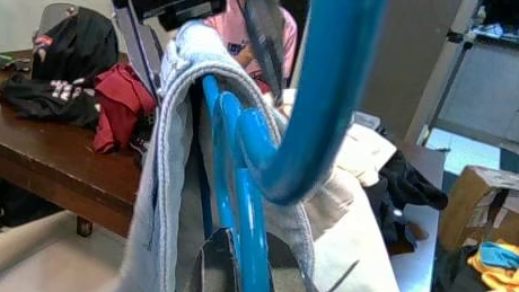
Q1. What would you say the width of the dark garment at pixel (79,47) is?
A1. 15.2 centimeters

